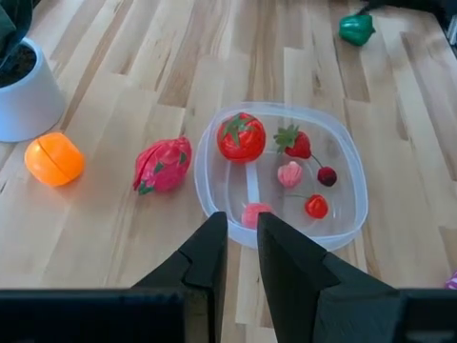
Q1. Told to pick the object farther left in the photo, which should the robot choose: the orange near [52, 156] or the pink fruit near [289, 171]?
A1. The orange.

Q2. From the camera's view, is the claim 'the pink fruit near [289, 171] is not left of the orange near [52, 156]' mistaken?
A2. No.

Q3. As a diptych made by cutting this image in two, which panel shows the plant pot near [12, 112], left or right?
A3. Left.

